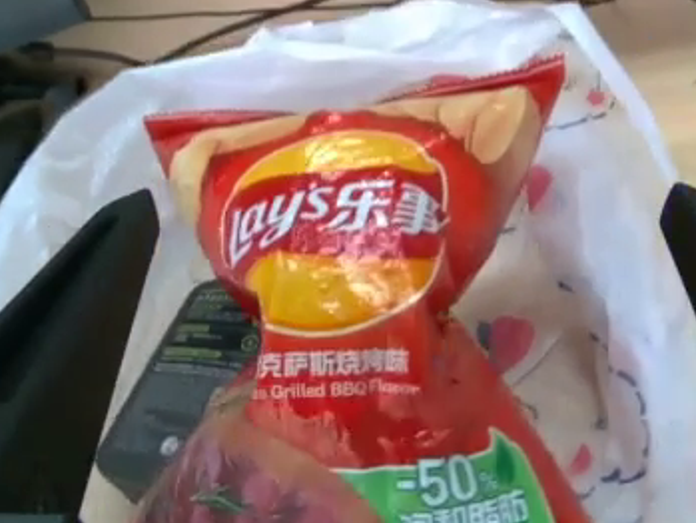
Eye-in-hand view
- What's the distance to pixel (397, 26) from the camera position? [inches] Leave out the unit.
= 12.0
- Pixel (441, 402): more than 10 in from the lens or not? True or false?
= False.
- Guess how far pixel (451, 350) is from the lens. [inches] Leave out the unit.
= 7.0
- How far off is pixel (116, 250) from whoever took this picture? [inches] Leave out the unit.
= 4.2
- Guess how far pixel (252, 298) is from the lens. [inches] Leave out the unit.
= 7.0
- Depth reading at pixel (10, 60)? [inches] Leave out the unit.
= 24.8
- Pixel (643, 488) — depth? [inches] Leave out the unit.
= 7.9
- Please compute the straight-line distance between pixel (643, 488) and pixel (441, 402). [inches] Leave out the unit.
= 3.3
